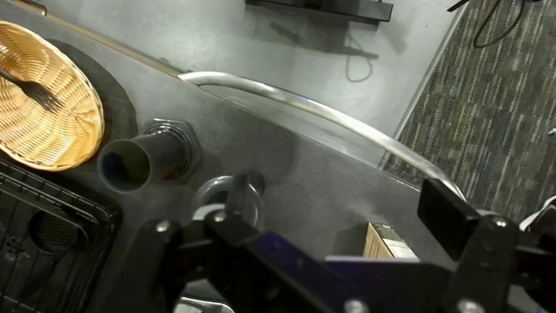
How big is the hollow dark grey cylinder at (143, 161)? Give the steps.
Real size: about 12.2 cm
Edges: (99, 171), (187, 152)
Size in pixels = sqrt((187 - 99)^2 + (171 - 152)^2) = 90 px
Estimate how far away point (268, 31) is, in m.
1.22
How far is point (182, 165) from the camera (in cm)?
46.1
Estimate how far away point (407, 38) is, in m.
1.27
